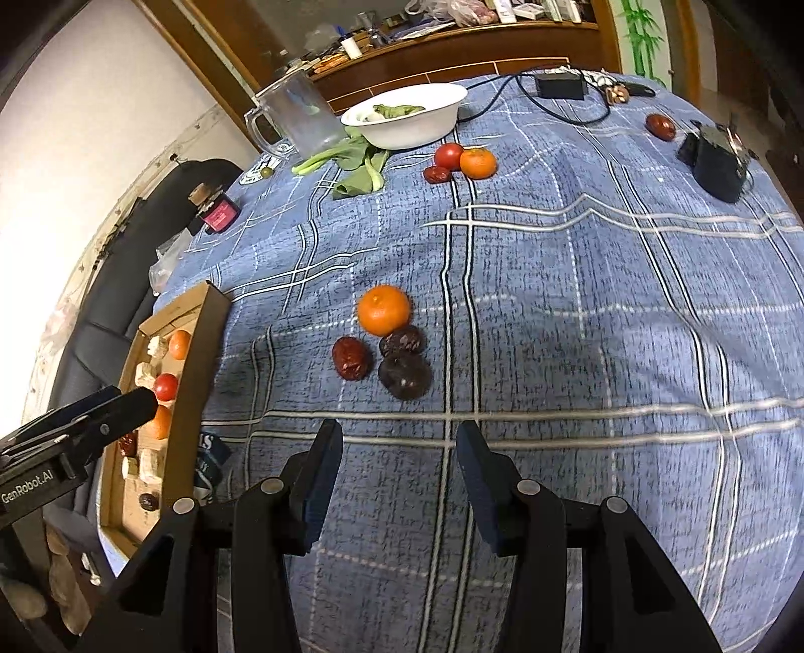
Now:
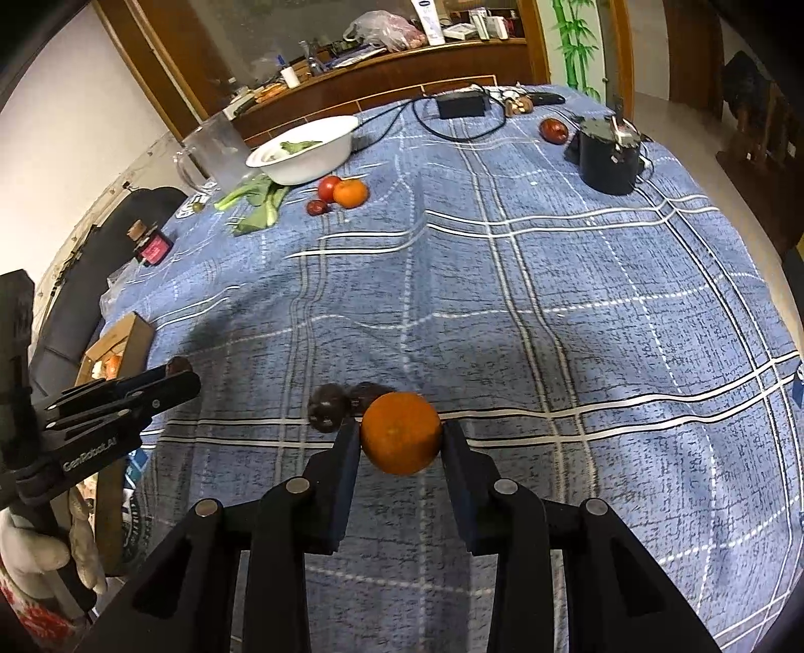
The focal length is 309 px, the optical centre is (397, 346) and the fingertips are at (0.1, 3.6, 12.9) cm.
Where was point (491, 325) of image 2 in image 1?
[666, 322]
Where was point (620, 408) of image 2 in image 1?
[757, 409]
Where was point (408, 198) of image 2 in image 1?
[549, 177]
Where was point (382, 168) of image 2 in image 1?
[503, 141]
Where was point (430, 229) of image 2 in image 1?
[593, 214]
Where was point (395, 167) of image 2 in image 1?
[527, 142]
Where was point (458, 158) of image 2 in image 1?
[586, 142]
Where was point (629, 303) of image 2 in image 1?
[754, 311]
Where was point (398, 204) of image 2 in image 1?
[542, 181]
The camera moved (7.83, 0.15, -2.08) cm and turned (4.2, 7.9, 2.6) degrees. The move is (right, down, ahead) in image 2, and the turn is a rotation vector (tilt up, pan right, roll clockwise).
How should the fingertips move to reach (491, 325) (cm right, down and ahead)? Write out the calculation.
Match in image 1: (666, 322)
Lens distortion: too large to triangulate
Depth ≈ 16.1 cm
Right of the camera ≈ 5.1 cm
Down from the camera ≈ -1.1 cm
Offset = (right, down, depth) - fingertips = (5.1, -1.1, 16.1) - (0.1, 3.6, 12.9) = (5.0, -4.7, 3.2) cm
Is that point where the fingertips would close? no
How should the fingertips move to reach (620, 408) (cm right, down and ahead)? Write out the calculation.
Match in image 1: (757, 409)
Lens distortion: too large to triangulate
Depth ≈ 11.8 cm
Right of the camera ≈ 10.7 cm
Down from the camera ≈ 3.0 cm
Offset = (right, down, depth) - fingertips = (10.7, 3.0, 11.8) - (0.1, 3.6, 12.9) = (10.6, -0.6, -1.1) cm
Is that point where the fingertips would close? no
